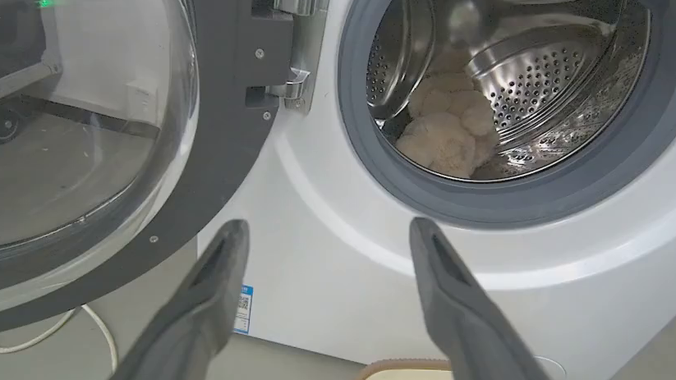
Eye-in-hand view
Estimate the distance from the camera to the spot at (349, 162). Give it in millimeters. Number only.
465

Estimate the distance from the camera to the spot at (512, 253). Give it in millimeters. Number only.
484

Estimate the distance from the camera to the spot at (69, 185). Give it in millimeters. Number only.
312

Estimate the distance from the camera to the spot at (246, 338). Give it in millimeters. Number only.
632

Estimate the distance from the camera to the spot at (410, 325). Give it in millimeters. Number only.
542

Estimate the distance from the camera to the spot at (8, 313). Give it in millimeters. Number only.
317

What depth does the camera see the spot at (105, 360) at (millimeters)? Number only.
563

